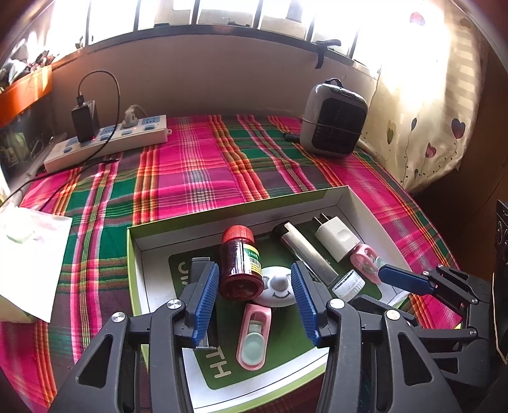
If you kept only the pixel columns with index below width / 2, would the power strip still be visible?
Yes
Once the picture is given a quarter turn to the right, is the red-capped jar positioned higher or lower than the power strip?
Lower
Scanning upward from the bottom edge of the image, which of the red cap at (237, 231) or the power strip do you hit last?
The power strip
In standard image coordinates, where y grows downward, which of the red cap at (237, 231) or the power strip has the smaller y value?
The power strip
